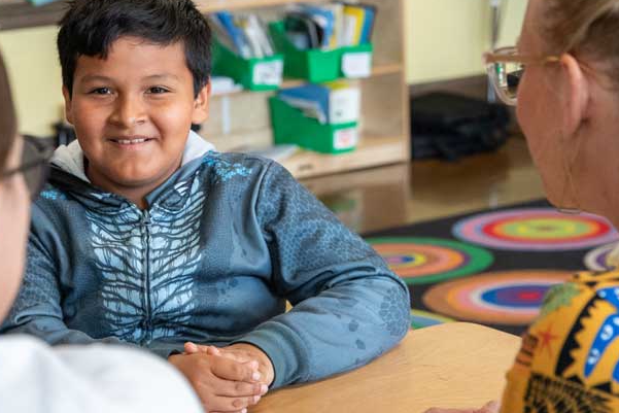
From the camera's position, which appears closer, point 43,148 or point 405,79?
point 43,148

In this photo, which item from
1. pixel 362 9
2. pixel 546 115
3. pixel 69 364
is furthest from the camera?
pixel 362 9

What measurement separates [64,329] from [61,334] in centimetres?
3

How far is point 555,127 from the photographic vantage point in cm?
132

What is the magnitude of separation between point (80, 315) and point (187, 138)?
0.89 feet

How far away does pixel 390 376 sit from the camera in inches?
71.7

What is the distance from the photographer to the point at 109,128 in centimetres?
198

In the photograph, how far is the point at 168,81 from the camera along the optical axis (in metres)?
2.02

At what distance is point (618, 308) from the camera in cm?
113

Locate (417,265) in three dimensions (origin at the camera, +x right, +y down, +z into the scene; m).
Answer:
(0.32, 0.17, 4.67)

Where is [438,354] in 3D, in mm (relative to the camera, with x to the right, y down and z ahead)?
(151, 174, 1883)

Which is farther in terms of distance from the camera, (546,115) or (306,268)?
(306,268)

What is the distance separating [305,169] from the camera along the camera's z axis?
5875 millimetres

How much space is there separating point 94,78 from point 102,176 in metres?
0.13

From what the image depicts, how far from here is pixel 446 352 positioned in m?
1.89

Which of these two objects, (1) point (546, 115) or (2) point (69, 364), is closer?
(2) point (69, 364)

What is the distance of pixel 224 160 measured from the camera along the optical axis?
2.05 metres

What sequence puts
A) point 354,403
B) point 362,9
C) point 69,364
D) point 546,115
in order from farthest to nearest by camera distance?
1. point 362,9
2. point 354,403
3. point 546,115
4. point 69,364

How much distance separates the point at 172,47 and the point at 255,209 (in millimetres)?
241

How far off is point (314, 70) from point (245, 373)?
4148 millimetres

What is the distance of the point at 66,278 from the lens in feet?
6.47

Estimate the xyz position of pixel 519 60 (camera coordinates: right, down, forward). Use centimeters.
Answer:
(18, -13, 137)

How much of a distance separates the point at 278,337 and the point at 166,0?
0.53 m
